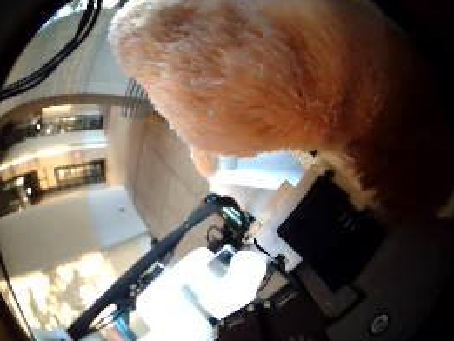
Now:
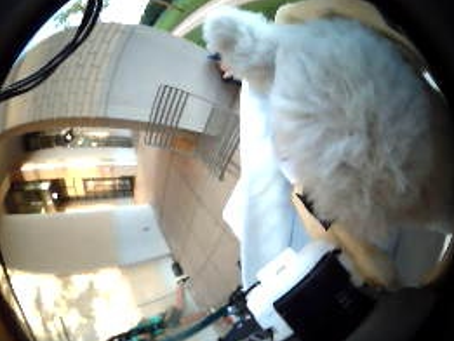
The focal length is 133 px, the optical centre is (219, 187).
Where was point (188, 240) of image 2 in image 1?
[164, 214]
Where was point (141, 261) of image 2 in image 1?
[121, 242]
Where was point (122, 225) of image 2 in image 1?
[98, 208]
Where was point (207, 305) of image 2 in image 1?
hidden
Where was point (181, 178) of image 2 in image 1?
[154, 153]
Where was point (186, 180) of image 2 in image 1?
[159, 154]
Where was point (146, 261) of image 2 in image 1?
[126, 242]
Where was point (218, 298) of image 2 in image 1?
hidden
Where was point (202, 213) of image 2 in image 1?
[176, 184]
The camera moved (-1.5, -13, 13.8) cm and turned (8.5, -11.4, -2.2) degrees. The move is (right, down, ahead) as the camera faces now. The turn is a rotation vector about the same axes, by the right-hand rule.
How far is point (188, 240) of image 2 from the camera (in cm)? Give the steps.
In image 1: (164, 214)
Lens distortion: small
Without the rotation = (164, 214) rotated by (-8.5, 11.4, 2.2) degrees = (190, 231)
Parallax in y = 231 - 240 = -9 px, too small to triangulate
Estimated depth ≈ 216.2 cm
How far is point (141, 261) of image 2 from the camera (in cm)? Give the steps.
In image 1: (121, 242)
Lens distortion: too large to triangulate
Estimated depth ≈ 248.2 cm
